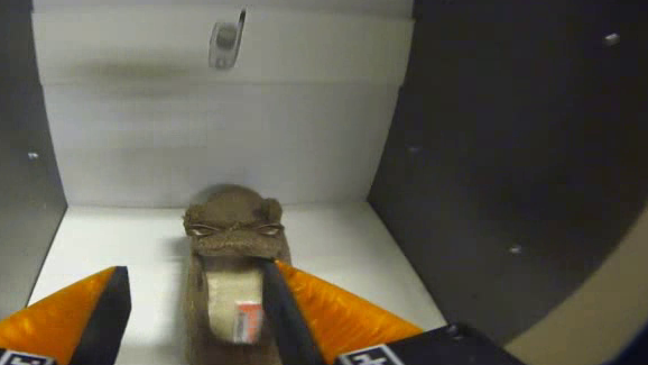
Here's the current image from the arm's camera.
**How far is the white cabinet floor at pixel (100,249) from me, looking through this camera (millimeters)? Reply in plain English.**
The distance from the camera to the white cabinet floor at pixel (100,249) is 270 mm.

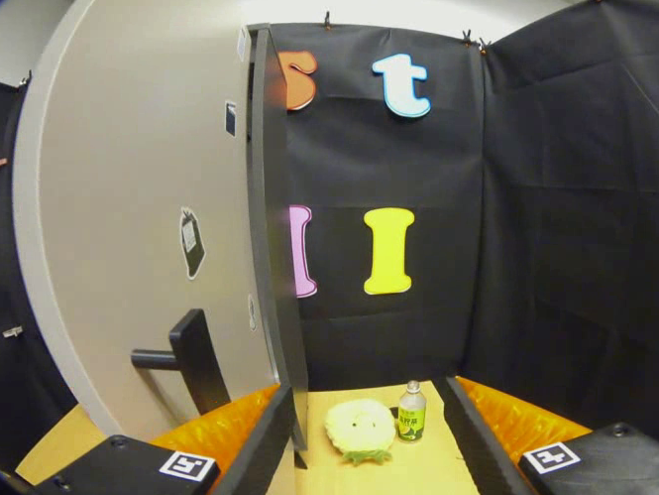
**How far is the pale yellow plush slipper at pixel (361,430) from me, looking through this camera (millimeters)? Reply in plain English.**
The distance from the camera to the pale yellow plush slipper at pixel (361,430) is 575 mm.

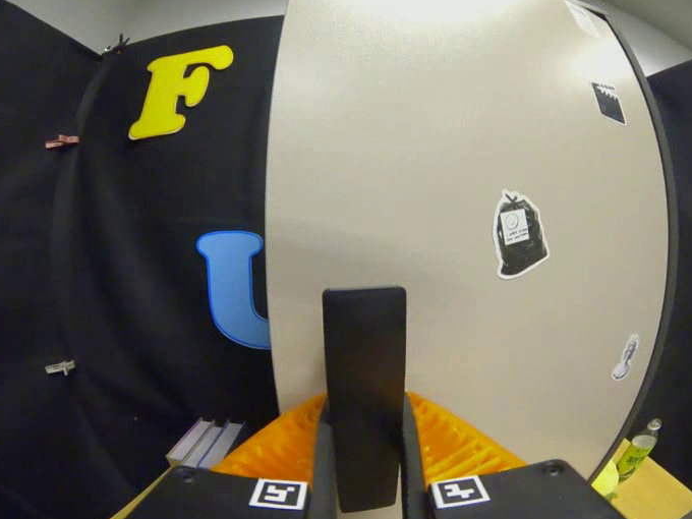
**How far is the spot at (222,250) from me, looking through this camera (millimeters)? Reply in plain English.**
The distance from the camera to the spot at (222,250) is 694 mm.

